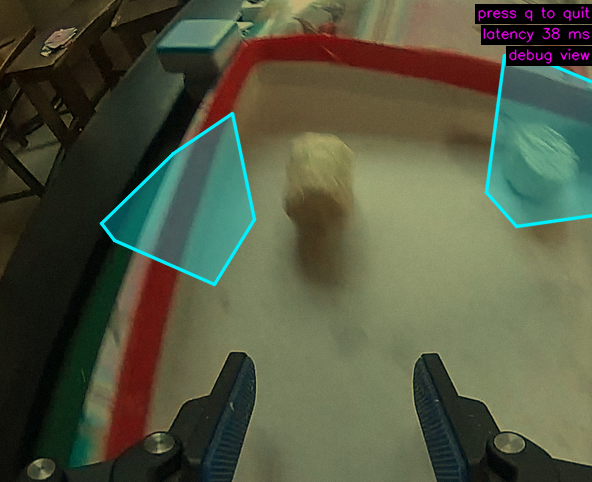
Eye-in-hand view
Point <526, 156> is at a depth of 14.8 centimetres.
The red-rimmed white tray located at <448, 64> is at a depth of 16.8 centimetres.
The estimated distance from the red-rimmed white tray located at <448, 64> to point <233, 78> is 9.6 centimetres.
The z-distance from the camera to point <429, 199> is 16.5 centimetres.
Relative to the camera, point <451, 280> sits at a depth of 14.8 centimetres.
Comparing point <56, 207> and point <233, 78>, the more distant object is point <56, 207>.
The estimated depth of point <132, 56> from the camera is 101.8 centimetres.
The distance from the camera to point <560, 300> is 14.0 centimetres.
